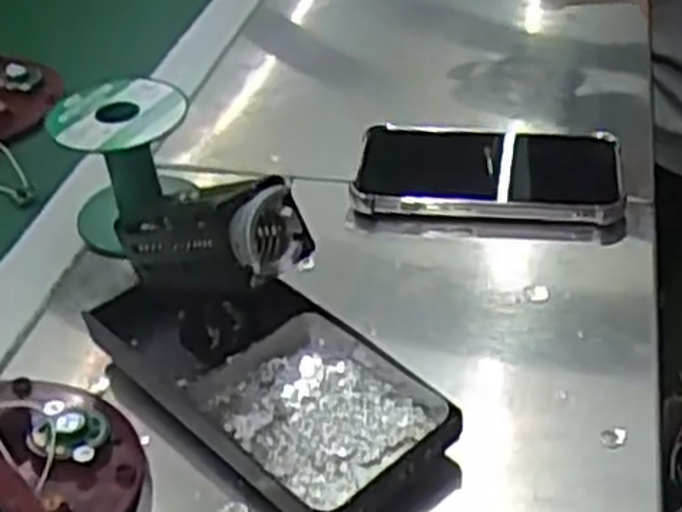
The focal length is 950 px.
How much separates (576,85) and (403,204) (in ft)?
1.78

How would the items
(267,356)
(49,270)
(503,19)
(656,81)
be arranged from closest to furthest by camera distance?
(267,356) → (49,270) → (656,81) → (503,19)

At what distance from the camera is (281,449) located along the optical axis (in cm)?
38.9

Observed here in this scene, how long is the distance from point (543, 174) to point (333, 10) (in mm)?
400

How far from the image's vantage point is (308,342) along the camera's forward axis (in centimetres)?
43.7

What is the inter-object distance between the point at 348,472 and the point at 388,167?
0.25 metres

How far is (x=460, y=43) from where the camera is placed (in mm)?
998

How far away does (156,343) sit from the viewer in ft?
1.47

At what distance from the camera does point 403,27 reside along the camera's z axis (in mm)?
943

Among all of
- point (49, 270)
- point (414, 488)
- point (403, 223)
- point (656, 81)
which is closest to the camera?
point (414, 488)

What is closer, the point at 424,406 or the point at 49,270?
the point at 424,406

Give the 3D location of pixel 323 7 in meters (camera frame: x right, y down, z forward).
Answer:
(-0.015, -0.232, 0.906)

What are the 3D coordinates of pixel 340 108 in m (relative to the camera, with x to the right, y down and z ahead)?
(0.001, -0.164, 1.072)

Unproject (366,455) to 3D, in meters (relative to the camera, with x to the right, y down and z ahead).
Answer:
(0.010, 0.080, 0.382)

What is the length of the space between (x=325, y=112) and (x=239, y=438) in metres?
0.72

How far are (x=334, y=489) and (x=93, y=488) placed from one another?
9.4cm

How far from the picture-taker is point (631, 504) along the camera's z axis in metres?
0.36

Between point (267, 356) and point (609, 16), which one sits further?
point (609, 16)

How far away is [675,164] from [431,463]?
615 mm

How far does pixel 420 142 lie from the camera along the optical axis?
0.57 metres

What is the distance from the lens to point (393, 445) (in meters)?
0.38

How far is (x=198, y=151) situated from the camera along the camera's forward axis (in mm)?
595

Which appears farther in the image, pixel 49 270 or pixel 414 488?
pixel 49 270
